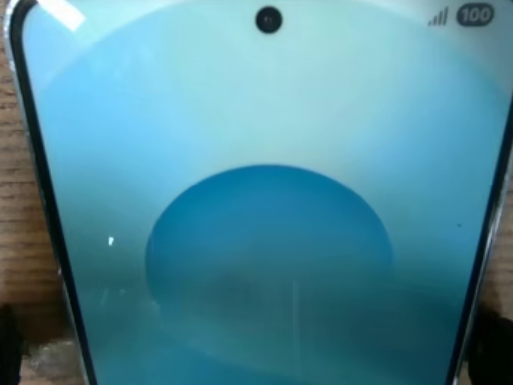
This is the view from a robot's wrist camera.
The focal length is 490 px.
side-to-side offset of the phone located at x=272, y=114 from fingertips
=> right: 3mm
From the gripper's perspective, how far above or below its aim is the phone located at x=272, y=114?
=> up: 49mm
